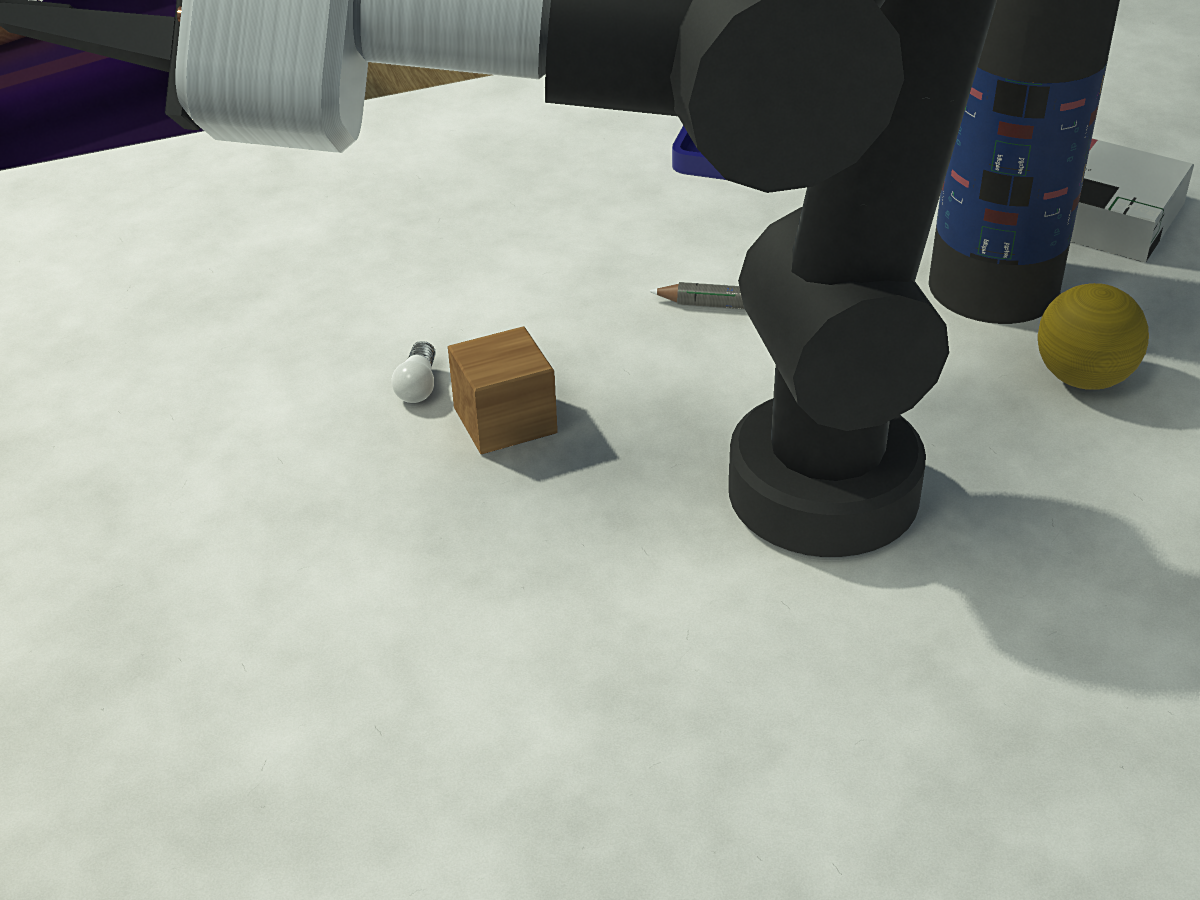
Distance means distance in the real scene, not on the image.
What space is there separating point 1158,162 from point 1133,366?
0.22m

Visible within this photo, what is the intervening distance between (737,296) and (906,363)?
0.23 m

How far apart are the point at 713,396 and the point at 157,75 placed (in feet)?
5.96

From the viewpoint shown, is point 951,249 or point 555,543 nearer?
point 555,543

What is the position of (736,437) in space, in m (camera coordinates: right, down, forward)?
(0.067, -0.006, 0.758)

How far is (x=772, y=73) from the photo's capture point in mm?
486

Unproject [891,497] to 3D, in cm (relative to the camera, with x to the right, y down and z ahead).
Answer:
(13.7, 2.2, 72.3)

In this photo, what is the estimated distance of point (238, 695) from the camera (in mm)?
681

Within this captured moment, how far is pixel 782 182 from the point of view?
20.16 inches

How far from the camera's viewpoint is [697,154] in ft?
3.32

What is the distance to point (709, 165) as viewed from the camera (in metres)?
1.01

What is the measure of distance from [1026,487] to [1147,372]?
127 mm

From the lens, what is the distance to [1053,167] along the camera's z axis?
82.0cm

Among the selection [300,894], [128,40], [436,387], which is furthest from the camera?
[436,387]

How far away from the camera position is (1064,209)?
2.769 feet

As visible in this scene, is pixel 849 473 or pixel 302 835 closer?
pixel 302 835

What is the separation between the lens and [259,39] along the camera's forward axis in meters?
0.49
